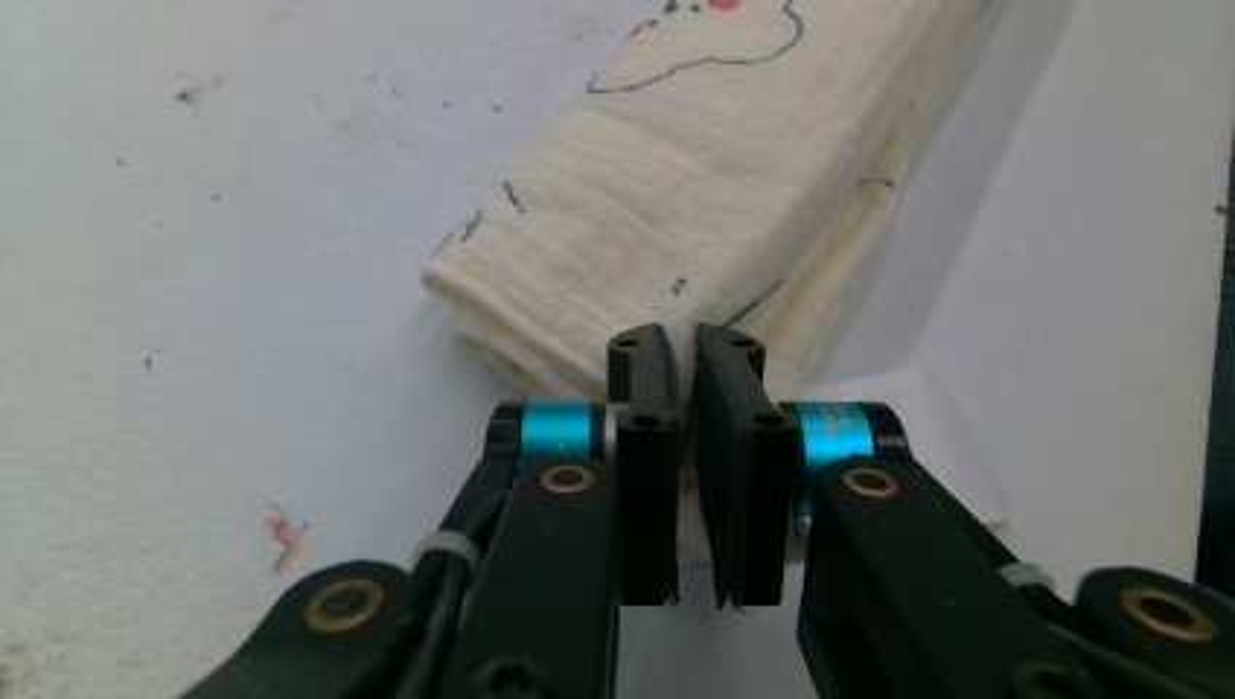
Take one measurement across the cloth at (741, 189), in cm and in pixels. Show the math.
Actual size ≈ 7.5 cm
Opposite edges: (576, 105), (872, 255)
Apparent size = √((872 - 576)² + (255 - 105)²) = 332 px
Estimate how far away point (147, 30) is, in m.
0.193
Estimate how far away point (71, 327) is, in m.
0.138
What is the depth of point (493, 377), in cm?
12.2
